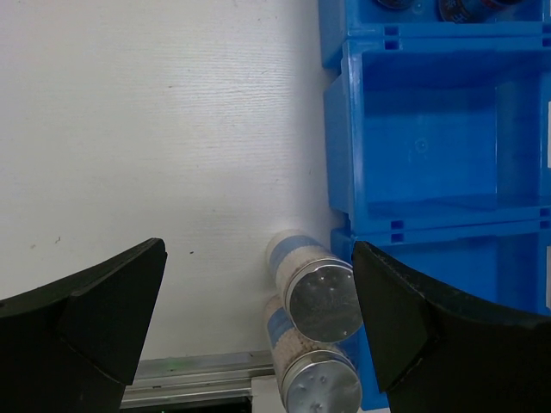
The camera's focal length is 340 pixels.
proximity winner pixel column 419, row 305 vs pixel column 314, row 220 = pixel column 419, row 305
distance pixel column 20, row 61 to pixel column 34, row 167 = 0.10 metres
pixel column 34, row 167 distance from lens = 0.34 metres
pixel column 421, row 280 or pixel column 304, row 194 farther away = pixel column 304, row 194
distance from pixel column 304, row 194 to pixel column 421, row 280 = 0.28 metres
pixel column 529, row 62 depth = 0.30 metres
